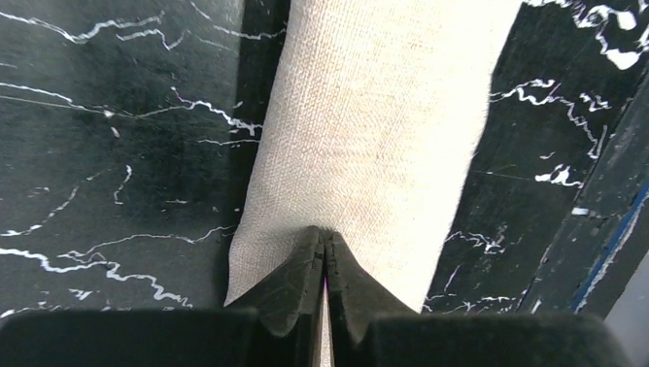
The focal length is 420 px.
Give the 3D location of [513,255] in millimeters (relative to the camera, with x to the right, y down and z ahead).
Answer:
(107, 41, 235)

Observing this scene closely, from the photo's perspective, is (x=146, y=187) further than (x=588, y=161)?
No

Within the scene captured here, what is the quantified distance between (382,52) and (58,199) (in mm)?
102

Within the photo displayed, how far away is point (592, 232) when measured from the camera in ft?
0.87

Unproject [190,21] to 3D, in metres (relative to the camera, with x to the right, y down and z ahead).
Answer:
(-0.036, -0.044, 0.114)

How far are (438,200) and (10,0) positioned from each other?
13.3 cm

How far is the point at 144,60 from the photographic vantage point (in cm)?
11.4

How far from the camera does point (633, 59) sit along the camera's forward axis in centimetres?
20.4

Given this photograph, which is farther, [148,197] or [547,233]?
[547,233]

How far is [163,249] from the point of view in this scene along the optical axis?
141 millimetres

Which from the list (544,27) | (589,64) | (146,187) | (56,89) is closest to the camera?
(56,89)

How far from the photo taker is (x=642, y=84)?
8.55 inches

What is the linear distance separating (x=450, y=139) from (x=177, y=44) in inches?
3.50

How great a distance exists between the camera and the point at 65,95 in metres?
0.11

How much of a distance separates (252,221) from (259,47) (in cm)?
5.5

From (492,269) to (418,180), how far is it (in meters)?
0.12

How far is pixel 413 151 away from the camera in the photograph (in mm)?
136

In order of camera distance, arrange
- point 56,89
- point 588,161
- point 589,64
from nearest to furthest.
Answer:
point 56,89 → point 589,64 → point 588,161

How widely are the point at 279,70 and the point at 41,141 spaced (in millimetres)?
67

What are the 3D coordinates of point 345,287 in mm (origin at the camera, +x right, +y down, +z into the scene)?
(5, 23, 90)

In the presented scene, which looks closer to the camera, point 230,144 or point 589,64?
point 230,144

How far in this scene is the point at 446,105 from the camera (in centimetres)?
13.4

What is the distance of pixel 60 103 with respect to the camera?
0.11 meters
